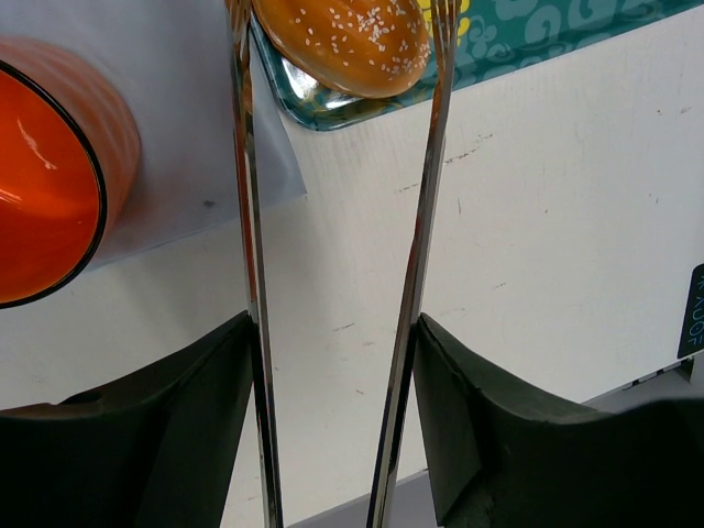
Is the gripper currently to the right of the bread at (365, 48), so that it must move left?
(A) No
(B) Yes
A
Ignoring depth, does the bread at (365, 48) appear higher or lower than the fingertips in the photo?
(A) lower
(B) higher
B
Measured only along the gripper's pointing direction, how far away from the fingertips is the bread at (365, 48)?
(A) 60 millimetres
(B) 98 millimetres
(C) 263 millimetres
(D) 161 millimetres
B
